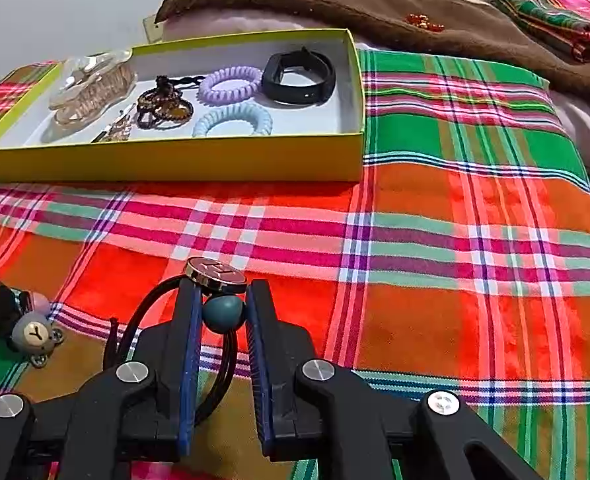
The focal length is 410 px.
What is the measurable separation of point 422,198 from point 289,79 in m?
0.162

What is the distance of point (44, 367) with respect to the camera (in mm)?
158

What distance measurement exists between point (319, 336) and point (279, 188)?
9.5 cm

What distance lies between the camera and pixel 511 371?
0.482ft

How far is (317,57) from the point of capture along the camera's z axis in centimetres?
29.9

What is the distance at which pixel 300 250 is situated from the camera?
0.655ft

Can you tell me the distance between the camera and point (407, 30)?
1.368ft

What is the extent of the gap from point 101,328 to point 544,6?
28.24 inches

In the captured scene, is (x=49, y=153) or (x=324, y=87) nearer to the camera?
(x=49, y=153)

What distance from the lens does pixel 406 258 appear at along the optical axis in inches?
7.50

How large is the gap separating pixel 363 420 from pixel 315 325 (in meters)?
0.099

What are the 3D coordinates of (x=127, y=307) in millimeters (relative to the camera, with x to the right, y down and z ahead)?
(-79, 34, 182)

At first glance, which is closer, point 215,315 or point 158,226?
point 215,315

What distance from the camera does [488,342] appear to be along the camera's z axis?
157 millimetres

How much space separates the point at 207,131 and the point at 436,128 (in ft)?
0.512

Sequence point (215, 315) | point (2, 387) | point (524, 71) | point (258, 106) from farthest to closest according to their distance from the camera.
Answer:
point (524, 71), point (258, 106), point (2, 387), point (215, 315)

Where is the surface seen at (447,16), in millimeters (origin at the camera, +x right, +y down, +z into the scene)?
(228, -299, 481)

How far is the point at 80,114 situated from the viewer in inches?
11.01

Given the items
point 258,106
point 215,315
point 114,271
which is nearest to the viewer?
point 215,315

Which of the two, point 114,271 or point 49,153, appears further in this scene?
point 49,153

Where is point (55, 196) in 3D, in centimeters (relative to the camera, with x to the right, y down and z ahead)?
(-15.9, -2.7, 23.6)

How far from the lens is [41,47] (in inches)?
32.87

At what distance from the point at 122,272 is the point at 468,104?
0.262 m
